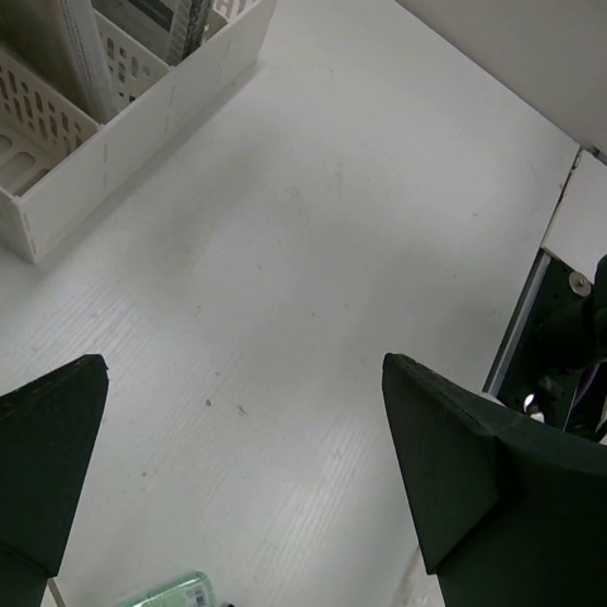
### What's the lateral misalignment of the green highlighter relative to the jaws? Answer in cm. Return JSON. Use signs: + is right.
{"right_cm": -4.3}

